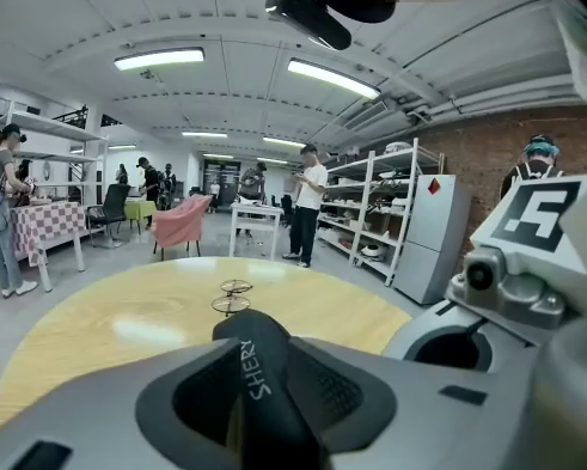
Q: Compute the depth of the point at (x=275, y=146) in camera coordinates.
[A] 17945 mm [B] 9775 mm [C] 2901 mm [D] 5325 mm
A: [D]
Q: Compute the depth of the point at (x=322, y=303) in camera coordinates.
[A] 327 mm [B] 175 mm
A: [A]
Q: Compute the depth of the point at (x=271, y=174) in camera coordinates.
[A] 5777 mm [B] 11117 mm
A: [A]
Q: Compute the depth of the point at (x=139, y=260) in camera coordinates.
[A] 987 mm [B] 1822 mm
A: [B]
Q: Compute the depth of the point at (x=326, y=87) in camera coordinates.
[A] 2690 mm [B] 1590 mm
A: [A]
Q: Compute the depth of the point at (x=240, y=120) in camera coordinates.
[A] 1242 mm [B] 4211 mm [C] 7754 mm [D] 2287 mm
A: [B]
